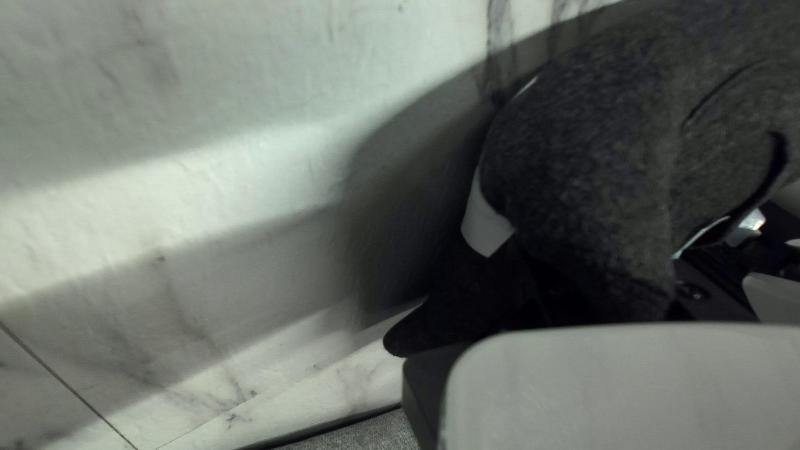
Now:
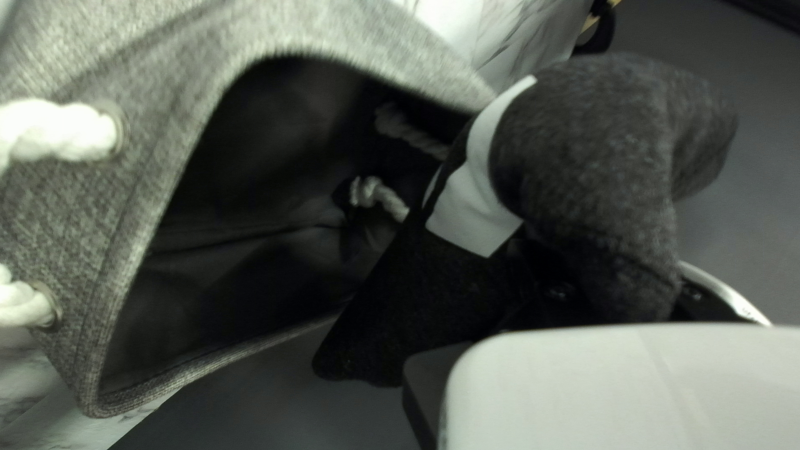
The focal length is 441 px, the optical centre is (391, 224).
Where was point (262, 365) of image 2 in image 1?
out of view
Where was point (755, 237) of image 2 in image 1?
out of view
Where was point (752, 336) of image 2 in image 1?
on the gripper
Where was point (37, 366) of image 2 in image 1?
out of view
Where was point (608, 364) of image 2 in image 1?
on the gripper
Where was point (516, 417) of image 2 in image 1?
on the gripper
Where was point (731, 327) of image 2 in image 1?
on the gripper
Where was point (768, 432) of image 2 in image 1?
on the gripper
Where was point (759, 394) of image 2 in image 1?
on the gripper
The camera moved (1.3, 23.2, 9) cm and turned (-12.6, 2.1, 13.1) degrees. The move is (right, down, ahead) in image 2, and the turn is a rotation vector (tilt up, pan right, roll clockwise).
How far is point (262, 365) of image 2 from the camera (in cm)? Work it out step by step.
Same point in image 1: out of view, so can't triangulate
Depth ≈ 50.8 cm
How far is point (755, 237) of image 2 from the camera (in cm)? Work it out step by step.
Same point in image 1: out of view, so can't triangulate
Depth ≈ 64.7 cm
